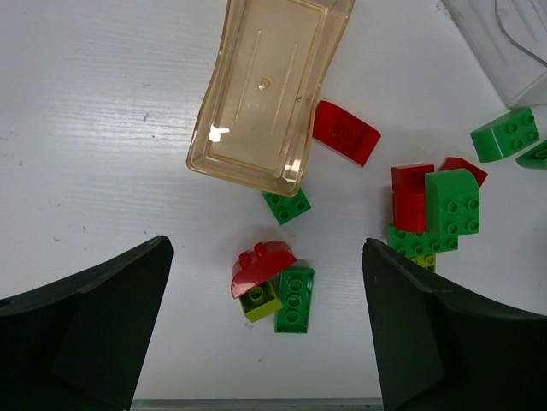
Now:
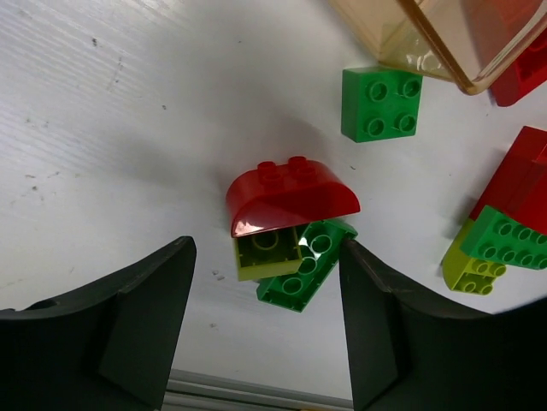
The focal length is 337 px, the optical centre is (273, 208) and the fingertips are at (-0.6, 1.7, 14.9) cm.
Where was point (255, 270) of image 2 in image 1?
[253, 312]
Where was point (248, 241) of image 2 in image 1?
[247, 297]
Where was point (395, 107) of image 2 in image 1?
[290, 200]
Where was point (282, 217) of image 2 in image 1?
[255, 279]
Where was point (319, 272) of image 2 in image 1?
[305, 303]
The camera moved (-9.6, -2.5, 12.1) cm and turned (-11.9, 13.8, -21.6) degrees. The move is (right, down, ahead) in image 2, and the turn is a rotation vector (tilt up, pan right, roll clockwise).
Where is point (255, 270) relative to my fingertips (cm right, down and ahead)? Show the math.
Same point in image 1: (253, 312)
Lens distortion: small
With the camera's turn undone = (253, 312) rotated by (11.9, -13.8, 21.6) degrees = (148, 214)
Shift in x = 148 - 255 = -107 px
Pixels from centre = 148 - 273 = -125 px
Depth = (focal length × move right - pixels from centre × move ahead) / shift = (337 × (-9.6) - (-125) × 12.1) / (-107) = (-3235.2 - (-1512.5)) / (-107) = -1722.7 / (-107) = 16.1 cm
Right of the camera = (x - centre x) × depth / focal length = (255 - 273) × 16.1 / 337 = -0.9 cm
Down from the camera = (y - centre y) × depth / focal length = (270 - 208) × 16.1 / 337 = 3.0 cm
From the fingertips = (right, down, depth) - fingertips = (-0.9, 3.0, 16.1) - (-0.6, 1.7, 14.9) = (-0.3, 1.3, 1.2) cm
Is that point where the fingertips would close? maybe
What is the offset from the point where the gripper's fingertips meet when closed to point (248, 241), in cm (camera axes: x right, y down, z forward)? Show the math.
Same point in image 1: (247, 297)
Lens distortion: small
With the camera's turn undone = (247, 297) rotated by (11.9, -13.8, 21.6) degrees = (146, 198)
Shift in x = 146 - 248 = -102 px
Pixels from centre = 146 - 273 = -127 px
Depth = (focal length × move right - pixels from centre × move ahead) / shift = (337 × (-9.6) - (-127) × 12.1) / (-102) = (-3235.2 - (-1536.7)) / (-102) = -1698.5 / (-102) = 16.7 cm
Right of the camera = (x - centre x) × depth / focal length = (248 - 273) × 16.7 / 337 = -1.2 cm
Down from the camera = (y - centre y) × depth / focal length = (241 - 208) × 16.7 / 337 = 1.6 cm
From the fingertips = (right, down, depth) - fingertips = (-1.2, 1.6, 16.7) - (-0.6, 1.7, 14.9) = (-0.6, -0.1, 1.8) cm
Is that point where the fingertips would close? maybe
